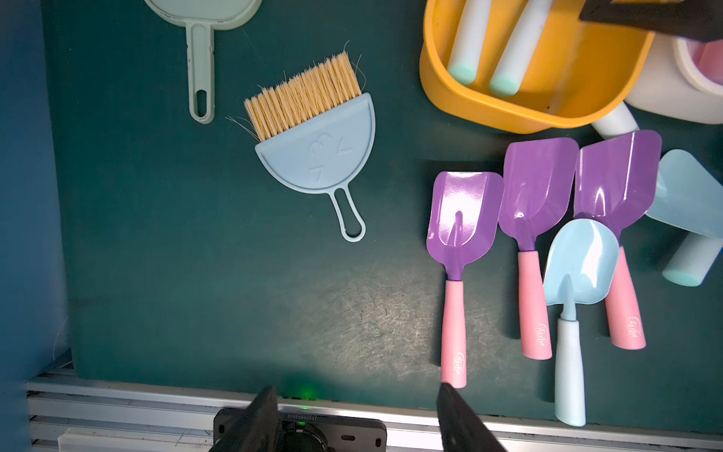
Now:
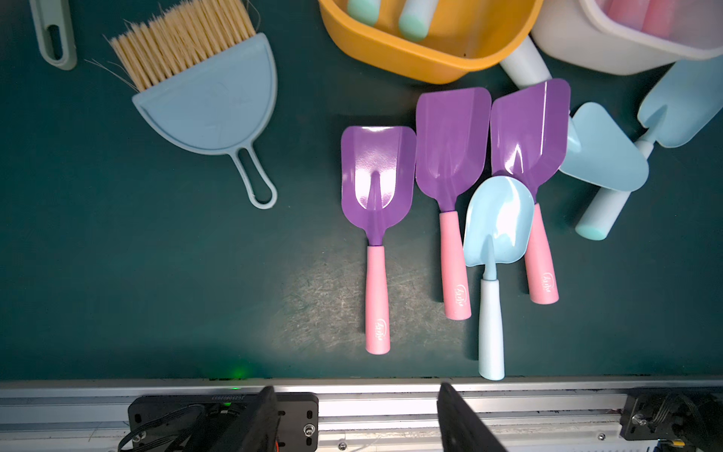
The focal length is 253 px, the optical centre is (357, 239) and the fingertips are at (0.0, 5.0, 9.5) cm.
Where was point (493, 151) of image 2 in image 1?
[576, 195]
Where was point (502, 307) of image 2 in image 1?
[582, 349]
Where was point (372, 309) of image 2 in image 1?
[450, 342]
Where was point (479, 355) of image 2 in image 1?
[556, 397]
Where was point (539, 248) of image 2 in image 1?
[624, 290]
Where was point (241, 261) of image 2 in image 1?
[327, 288]
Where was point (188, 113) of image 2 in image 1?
[298, 158]
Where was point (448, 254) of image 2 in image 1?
[528, 292]
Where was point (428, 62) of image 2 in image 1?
[520, 118]
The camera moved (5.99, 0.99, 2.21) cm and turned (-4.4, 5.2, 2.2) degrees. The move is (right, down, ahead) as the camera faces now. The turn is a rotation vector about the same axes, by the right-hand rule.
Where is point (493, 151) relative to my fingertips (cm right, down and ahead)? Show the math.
Match in image 1: (576, 195)
Lens distortion: small
With the camera's turn undone = (576, 195) rotated by (4.4, -5.2, -2.2) degrees = (540, 171)
Parallax in x = 540 - 493 = 47 px
Pixels from centre = 540 - 357 = 183 px
Depth = (focal length * move right - pixels from centre * move ahead) / parallax = (253 * 5.99 - 183 * 2.21) / 47 = (1515.47 - 404.43) / 47 = 1111.04 / 47 = 23.6 cm
Right of the camera: about 12.7 cm
Down from the camera: about -7.7 cm
Offset = (right, down, depth) - fingertips = (12.7, -7.7, 23.6) - (0.0, 5.0, 9.5) = (12.7, -12.7, 14.1) cm
Would closing now pinch that exact spot? no
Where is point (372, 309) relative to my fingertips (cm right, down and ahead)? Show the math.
Match in image 1: (450, 342)
Lens distortion: small
With the camera's turn undone = (450, 342) rotated by (4.4, -5.2, -2.2) degrees = (426, 314)
Parallax in x = 426 - 372 = 54 px
Pixels from centre = 426 - 357 = 69 px
Depth = (focal length * move right - pixels from centre * move ahead) / parallax = (253 * 5.99 - 69 * 2.21) / 54 = (1515.47 - 152.49) / 54 = 1362.98 / 54 = 25.2 cm
Right of the camera: about 1.5 cm
Down from the camera: about 6.4 cm
Offset = (right, down, depth) - fingertips = (1.5, 6.4, 25.2) - (0.0, 5.0, 9.5) = (1.5, 1.4, 15.7) cm
Would closing now pinch that exact spot? no
